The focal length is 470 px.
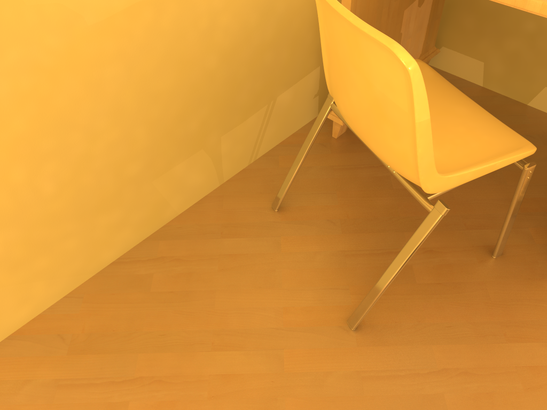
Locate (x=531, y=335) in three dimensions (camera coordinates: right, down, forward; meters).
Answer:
(0.70, 0.35, 1.29)

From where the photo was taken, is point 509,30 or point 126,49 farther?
point 509,30

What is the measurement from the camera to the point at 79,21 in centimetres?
104

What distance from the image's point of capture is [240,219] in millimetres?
1605

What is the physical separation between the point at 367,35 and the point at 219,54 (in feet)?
2.03

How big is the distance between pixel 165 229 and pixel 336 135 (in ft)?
2.46

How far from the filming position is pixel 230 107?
5.06 feet

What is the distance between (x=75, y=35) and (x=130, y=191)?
0.50 meters

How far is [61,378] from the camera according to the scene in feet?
4.15

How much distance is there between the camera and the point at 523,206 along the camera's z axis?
1.59 metres

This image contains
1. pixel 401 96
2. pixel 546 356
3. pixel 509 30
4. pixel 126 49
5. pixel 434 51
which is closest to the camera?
pixel 401 96

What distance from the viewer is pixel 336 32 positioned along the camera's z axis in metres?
1.03

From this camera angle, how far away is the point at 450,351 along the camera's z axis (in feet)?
4.16

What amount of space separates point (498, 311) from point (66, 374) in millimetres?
1203

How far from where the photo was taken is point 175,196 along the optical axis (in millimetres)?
1570

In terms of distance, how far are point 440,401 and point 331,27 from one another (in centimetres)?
94

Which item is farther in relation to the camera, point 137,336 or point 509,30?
point 509,30

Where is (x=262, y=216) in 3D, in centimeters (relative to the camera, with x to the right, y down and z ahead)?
(-4, 4, 161)

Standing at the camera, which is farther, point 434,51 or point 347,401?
point 434,51

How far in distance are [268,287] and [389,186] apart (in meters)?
0.59

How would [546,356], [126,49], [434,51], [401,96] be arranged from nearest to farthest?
[401,96], [126,49], [546,356], [434,51]

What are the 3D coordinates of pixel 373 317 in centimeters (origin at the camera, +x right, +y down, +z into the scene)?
(28, 32, 134)

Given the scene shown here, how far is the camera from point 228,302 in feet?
4.57
